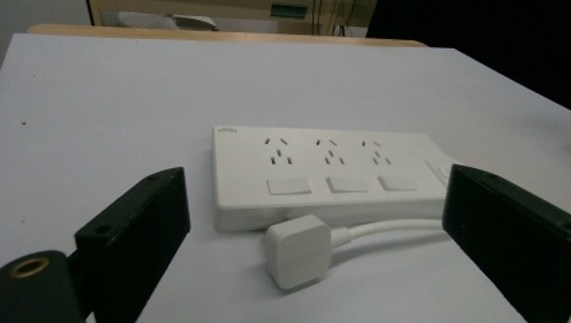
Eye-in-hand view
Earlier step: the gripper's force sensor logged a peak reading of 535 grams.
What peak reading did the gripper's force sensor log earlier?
The force sensor logged a peak reading of 535 grams.

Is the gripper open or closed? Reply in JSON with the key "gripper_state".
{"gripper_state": "open"}

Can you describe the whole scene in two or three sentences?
A white power strip with a row of sockets and buttons lies on a pale tabletop, with a white plug and its cable in front of it. The dark jaws of a gripper come in from the left and right sides. The far edge of the table and some darker background can be seen at the top.

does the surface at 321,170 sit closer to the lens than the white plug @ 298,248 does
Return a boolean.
false

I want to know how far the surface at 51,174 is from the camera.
20.0cm

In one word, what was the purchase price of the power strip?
Unknown

